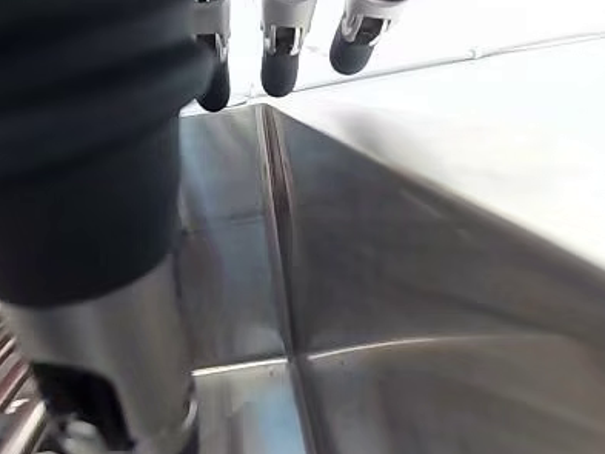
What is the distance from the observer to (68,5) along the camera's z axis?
3.9 cm

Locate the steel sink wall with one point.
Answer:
(433, 317)

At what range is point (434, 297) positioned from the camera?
10.1 cm

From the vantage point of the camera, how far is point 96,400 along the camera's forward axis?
0.06 metres

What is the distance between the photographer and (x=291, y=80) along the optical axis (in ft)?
0.50

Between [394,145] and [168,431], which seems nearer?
[168,431]

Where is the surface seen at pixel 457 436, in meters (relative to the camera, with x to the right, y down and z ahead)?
(0.046, 0.063, 0.156)

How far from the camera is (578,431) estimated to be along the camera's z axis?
0.231 ft

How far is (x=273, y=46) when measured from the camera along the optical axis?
0.456 feet

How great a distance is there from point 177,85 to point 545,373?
0.211ft

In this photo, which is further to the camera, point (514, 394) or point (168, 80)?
point (514, 394)

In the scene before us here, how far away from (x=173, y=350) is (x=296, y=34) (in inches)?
4.03

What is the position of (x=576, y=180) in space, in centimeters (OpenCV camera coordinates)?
(5.2, -0.9, 10.0)

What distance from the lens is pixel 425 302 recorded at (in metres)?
0.11

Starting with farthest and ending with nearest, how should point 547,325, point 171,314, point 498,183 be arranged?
point 498,183 → point 547,325 → point 171,314

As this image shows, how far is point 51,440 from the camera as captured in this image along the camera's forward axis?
143 millimetres

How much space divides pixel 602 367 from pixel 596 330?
1.2 cm

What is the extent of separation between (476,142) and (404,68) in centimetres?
39.2
